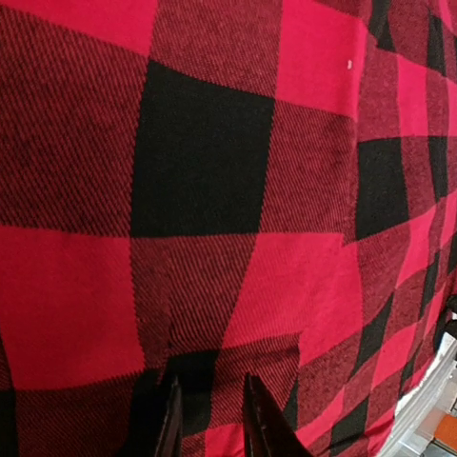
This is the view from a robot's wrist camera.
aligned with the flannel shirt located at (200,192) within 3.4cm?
Nope
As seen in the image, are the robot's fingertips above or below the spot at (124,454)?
Above
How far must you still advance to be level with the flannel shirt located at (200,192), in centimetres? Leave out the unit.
1.1
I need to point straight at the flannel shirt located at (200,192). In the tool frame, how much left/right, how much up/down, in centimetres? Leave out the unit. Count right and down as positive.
-0.3, -6.1
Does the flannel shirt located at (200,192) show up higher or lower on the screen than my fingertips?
Higher
